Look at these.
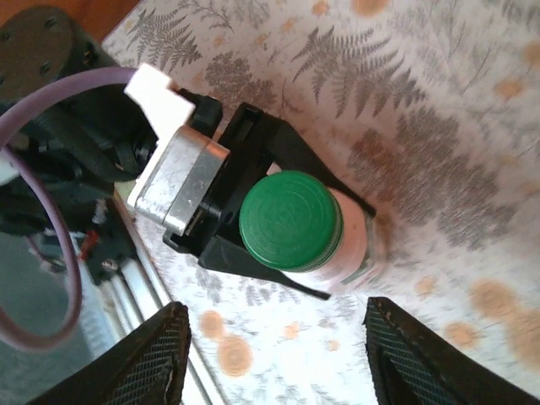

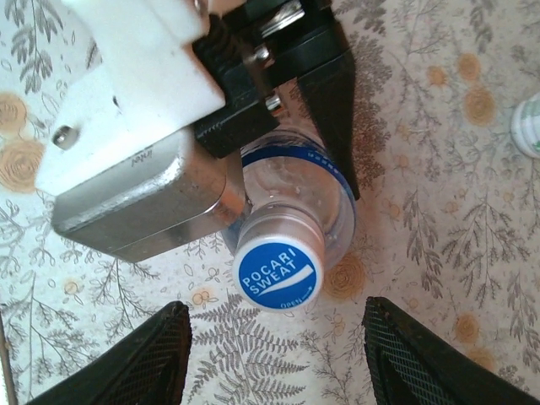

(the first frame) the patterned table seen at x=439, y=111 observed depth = 31.1 cm.
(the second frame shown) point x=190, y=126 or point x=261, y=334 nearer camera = Point x=190, y=126.
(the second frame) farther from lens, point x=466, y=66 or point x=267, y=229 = Point x=466, y=66.
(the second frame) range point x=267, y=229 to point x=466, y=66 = 32.9 cm.
